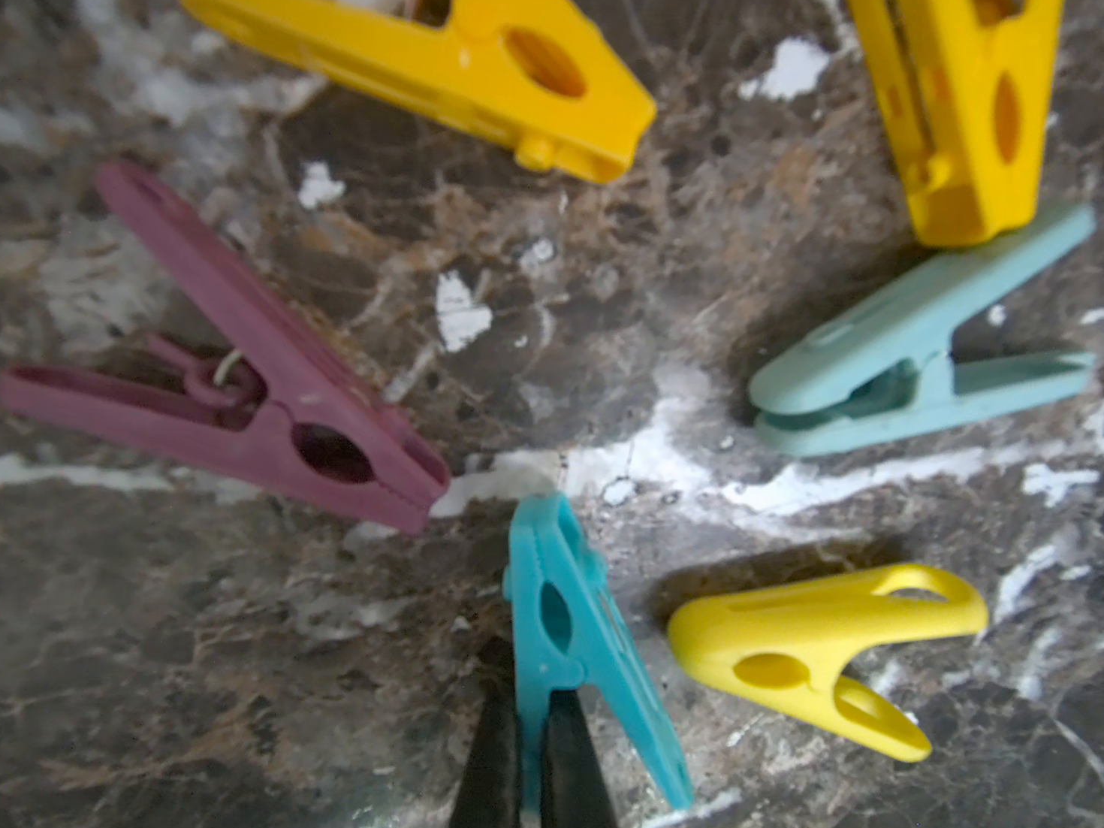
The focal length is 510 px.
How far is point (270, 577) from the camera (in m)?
0.08
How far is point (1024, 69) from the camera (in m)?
0.07
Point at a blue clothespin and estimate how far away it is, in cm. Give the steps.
Position in the image: (866, 385)
Opposite edges: (912, 270), (952, 426)
Size in pixels = √((952 − 912)² + (426 − 270)²) = 161 px
Actual size ≈ 2.5 cm
Depth = focal length × actual size ÷ size in pixels = 510 × 2.5 ÷ 161 = 7.9 cm
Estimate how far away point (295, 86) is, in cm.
6.8
